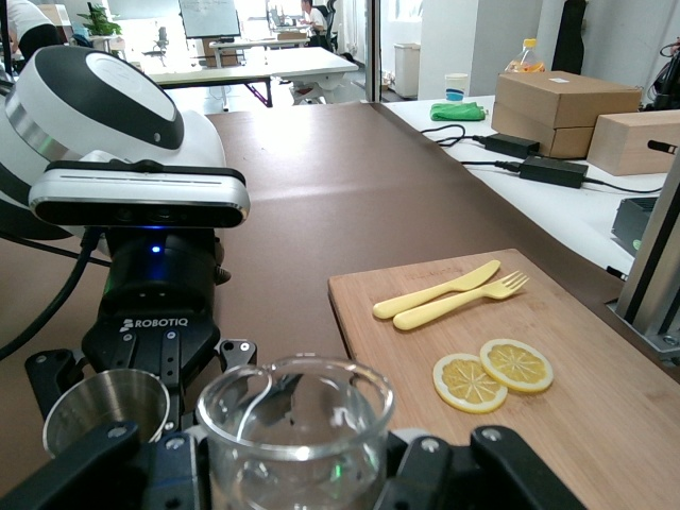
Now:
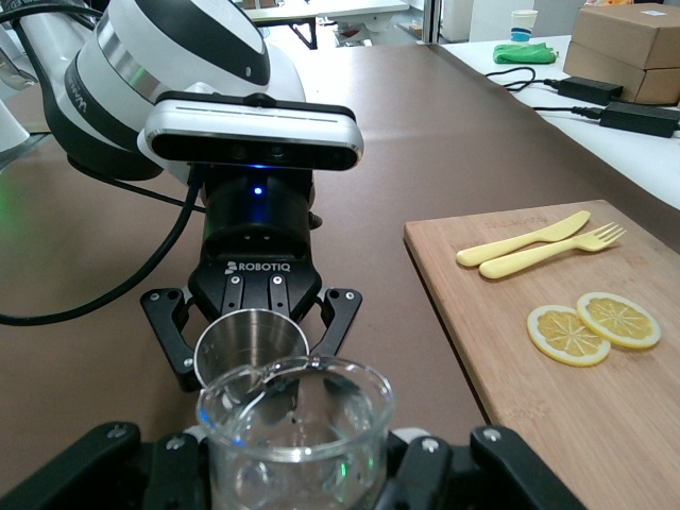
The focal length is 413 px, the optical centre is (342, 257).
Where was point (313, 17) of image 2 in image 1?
[268, 77]
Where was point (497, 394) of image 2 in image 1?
hidden
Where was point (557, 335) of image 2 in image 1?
[459, 383]
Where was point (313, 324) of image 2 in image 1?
hidden
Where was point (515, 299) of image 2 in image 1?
[425, 349]
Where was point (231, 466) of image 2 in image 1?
on the gripper
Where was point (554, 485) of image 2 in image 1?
on the gripper
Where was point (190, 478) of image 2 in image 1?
on the gripper
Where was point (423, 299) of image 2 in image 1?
[341, 352]
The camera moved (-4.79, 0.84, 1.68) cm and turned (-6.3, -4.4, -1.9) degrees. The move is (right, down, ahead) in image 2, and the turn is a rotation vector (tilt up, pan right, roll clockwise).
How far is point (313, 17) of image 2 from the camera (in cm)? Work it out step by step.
In image 1: (268, 77)
Lens distortion: small
With the camera's turn undone = (268, 77) rotated by (6.3, 4.4, 1.9) degrees = (304, 20)
Shift in x = 304 - 313 = -9 px, too small to triangulate
Depth ≈ 217.3 cm
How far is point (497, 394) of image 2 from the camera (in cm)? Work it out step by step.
In image 1: hidden, so can't triangulate
Depth ≈ 27.8 cm
